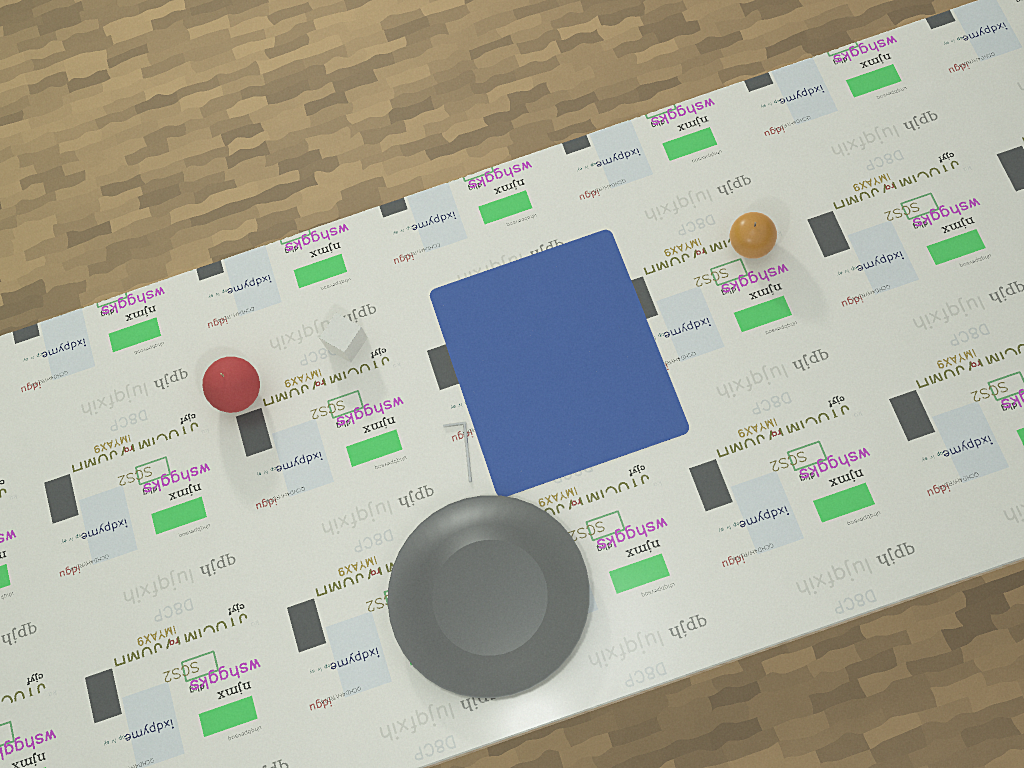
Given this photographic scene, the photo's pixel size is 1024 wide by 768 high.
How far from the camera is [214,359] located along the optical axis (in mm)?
1902

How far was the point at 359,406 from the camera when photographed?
1856 mm

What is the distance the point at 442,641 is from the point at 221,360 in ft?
1.615

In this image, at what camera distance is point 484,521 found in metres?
1.773

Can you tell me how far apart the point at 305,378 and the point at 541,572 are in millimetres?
439

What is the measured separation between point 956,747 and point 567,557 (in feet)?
3.716

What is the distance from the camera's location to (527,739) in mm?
2542

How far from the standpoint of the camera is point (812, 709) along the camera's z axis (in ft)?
8.223

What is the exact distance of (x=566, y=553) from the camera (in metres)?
1.741

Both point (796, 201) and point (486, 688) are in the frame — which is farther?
point (796, 201)

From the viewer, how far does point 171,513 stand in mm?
1833

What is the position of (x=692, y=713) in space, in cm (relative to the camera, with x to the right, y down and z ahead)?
(34.4, 62.8, 252.6)

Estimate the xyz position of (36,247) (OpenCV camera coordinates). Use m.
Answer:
(-1.077, -0.309, 3.000)

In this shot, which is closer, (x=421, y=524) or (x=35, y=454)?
(x=421, y=524)

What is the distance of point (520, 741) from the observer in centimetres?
254.2

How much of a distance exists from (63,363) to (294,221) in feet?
3.593

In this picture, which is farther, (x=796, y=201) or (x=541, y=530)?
(x=796, y=201)
